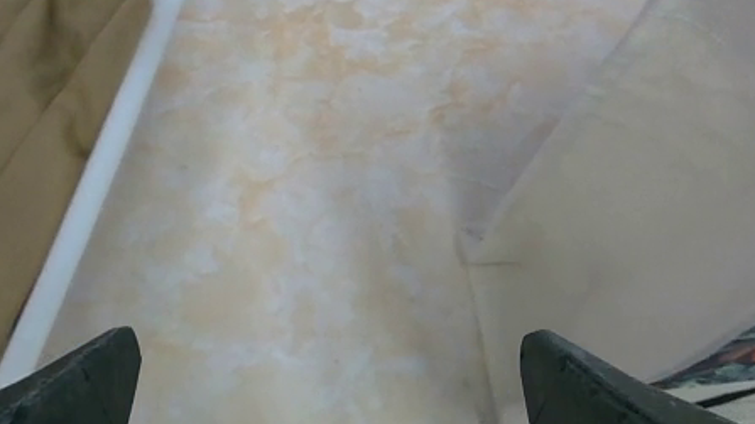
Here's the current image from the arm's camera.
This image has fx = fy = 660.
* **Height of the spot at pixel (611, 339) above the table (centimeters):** 10.8
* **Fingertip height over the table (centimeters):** 24.9
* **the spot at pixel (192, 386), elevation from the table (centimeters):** 0.0
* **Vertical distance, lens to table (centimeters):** 39.5
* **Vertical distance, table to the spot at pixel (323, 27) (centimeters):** 0.0
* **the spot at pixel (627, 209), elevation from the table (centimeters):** 15.4
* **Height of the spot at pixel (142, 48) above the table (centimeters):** 10.5
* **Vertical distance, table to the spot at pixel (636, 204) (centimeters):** 15.9
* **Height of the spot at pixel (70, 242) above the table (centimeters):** 10.5
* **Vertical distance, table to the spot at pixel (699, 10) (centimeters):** 23.4
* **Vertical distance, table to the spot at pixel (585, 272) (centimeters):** 10.7
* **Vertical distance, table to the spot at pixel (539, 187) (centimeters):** 11.6
